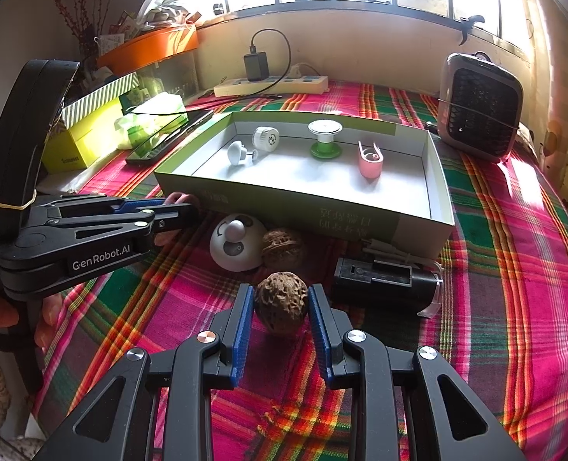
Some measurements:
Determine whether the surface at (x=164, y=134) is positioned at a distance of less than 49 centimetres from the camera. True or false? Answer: True
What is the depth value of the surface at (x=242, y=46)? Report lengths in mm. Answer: The range from the camera to the surface at (x=242, y=46) is 477 millimetres.
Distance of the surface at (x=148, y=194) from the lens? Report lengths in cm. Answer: From the lens, the surface at (x=148, y=194) is about 23.5 centimetres away.
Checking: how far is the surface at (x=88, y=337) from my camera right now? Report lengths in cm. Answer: The surface at (x=88, y=337) appears at a camera distance of 12.4 centimetres.
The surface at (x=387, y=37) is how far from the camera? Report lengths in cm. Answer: The surface at (x=387, y=37) lies at roughly 36.6 centimetres from the camera.
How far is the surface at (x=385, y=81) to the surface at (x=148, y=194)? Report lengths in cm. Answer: The surface at (x=148, y=194) lies at a distance from the surface at (x=385, y=81) of about 54.1 centimetres.
